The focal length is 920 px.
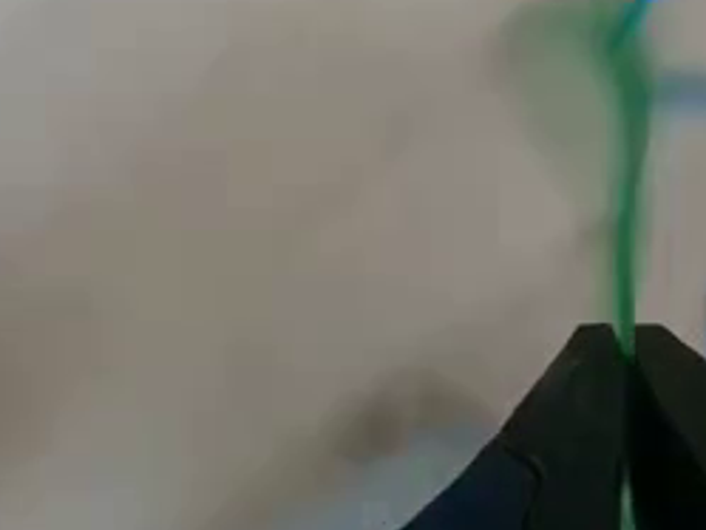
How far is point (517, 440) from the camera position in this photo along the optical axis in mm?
74

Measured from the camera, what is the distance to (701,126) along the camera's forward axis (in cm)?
22.6

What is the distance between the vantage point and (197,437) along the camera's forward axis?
28.3 cm

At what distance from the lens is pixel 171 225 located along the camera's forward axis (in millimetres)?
263

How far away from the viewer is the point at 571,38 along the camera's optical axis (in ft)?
0.74

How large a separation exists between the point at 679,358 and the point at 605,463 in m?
0.03

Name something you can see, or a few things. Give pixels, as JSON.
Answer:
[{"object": "thin green rubber band", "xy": [625, 182]}]

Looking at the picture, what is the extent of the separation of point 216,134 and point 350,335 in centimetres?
6.6

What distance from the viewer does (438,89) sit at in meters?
0.24

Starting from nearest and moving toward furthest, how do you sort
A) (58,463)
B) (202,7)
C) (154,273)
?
(202,7) < (154,273) < (58,463)

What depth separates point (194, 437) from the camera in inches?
11.13

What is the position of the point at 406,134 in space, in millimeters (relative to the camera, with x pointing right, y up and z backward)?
(15, 34, -242)

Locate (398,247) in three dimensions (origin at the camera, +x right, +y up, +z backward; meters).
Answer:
(0.013, 0.005, -0.252)

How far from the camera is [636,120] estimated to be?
0.751ft

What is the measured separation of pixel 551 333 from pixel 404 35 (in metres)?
0.09

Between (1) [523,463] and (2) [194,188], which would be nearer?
(1) [523,463]

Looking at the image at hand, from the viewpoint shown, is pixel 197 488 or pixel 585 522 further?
pixel 197 488

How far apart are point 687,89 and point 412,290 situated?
0.09 metres
